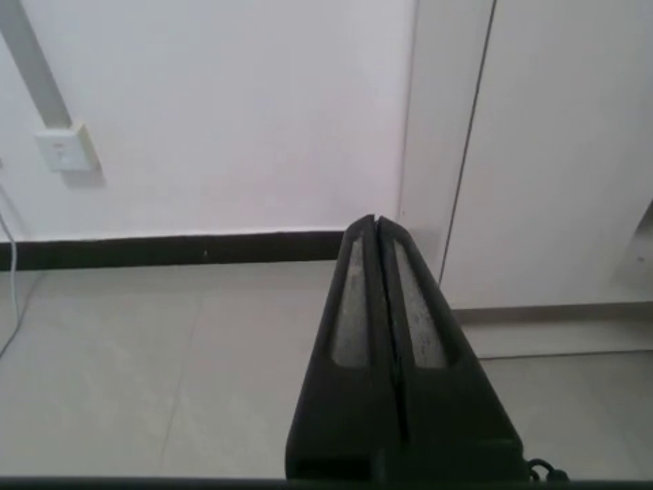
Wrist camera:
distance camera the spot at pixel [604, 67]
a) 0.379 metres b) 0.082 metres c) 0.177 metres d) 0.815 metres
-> a
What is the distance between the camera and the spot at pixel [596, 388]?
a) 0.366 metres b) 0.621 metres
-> b
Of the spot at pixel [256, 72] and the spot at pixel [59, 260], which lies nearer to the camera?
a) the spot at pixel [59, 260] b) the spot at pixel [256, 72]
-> b
